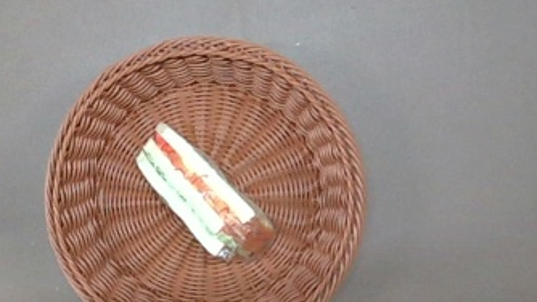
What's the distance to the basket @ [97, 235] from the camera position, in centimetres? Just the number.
61.4
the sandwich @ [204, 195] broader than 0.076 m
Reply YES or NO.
NO
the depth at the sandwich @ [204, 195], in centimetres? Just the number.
51.9
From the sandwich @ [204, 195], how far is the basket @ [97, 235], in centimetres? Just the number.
14.8
